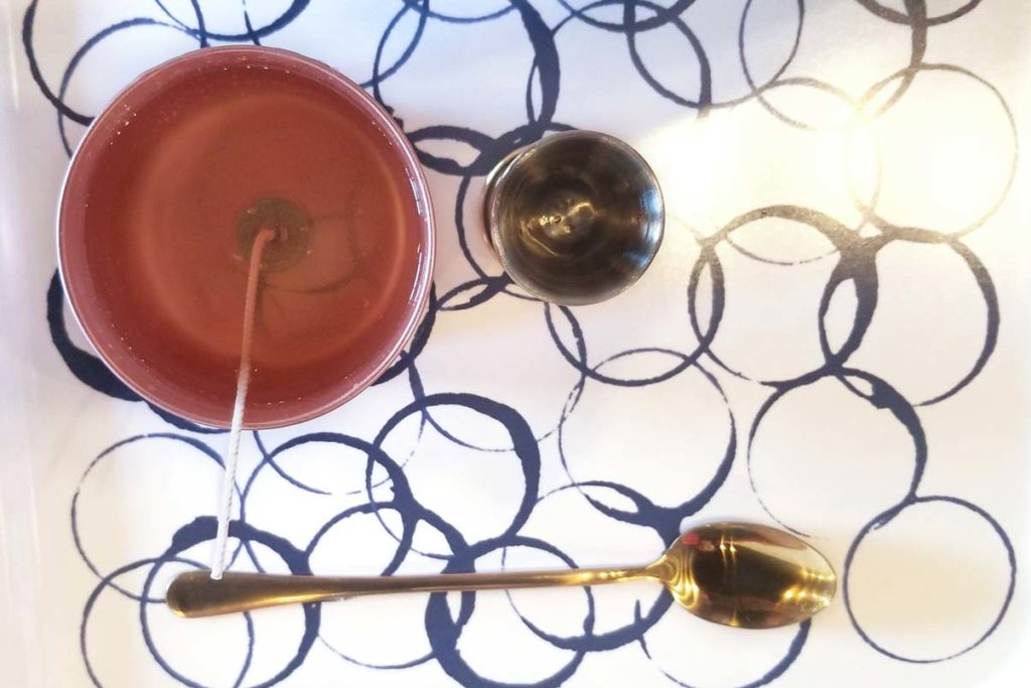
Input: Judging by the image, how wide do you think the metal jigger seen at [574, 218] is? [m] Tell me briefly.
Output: Approximately 0.037 m.
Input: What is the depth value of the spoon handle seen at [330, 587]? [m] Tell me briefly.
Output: 0.234 m or so.
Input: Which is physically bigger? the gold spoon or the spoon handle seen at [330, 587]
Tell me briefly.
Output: The gold spoon, I'd say.
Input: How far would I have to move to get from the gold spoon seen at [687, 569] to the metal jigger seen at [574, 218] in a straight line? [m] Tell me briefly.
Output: 0.080 m
